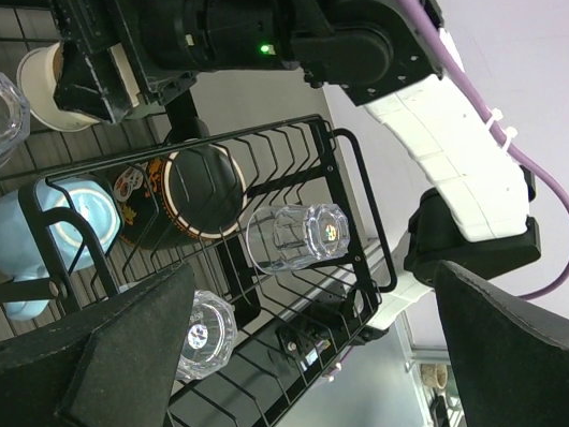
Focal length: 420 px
- What forward advance puts the fingertips level with the light blue mug? [cm]
= 11.2
- The gripper needs to line up with the small cup at (x=289, y=237); what side-to-side move does that take? [cm] Count left as positive.
= 2.0
- To get my fingers lined up with the light blue mug, which way and how far do I move sideways? [cm] Positive means left.
= 24.4
- how far forward along the approach axis is the small cup at (x=289, y=237) relative to the finger tips
[cm]
= 13.0
- left/right distance from the fingertips to the dark cup at (x=184, y=197)
[cm] Use signs: + is left.
= 12.2
- Tell me the along-axis distance from the gripper's tips to the dark cup at (x=184, y=197). [cm]
= 18.6
